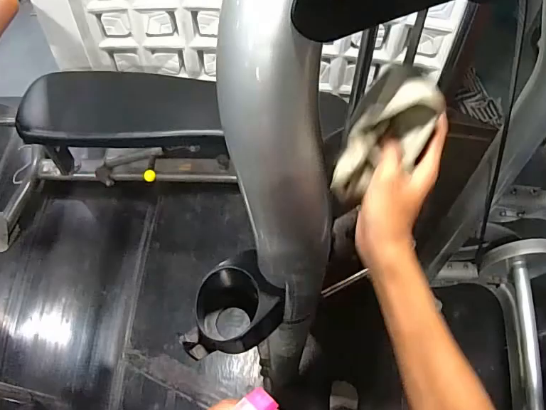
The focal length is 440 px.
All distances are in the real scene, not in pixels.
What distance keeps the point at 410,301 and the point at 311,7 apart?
0.833 feet

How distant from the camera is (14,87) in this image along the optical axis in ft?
6.01

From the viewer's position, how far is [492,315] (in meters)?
1.48

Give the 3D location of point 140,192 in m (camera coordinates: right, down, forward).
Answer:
(-0.540, -0.051, 1.726)

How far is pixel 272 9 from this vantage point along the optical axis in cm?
30.2

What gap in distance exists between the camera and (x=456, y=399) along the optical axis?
33.1 centimetres

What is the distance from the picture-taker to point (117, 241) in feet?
5.42

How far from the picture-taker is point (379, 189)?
1.183ft

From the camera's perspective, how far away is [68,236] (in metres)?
1.69

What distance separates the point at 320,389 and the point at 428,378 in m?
1.12

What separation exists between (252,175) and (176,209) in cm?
136.3

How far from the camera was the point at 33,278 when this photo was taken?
1.58 meters

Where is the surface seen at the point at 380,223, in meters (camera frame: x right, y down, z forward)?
(0.090, 0.016, 0.361)

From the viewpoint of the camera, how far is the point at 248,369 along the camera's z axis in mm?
1447

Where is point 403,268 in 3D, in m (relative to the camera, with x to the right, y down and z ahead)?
(0.111, 0.055, 0.361)
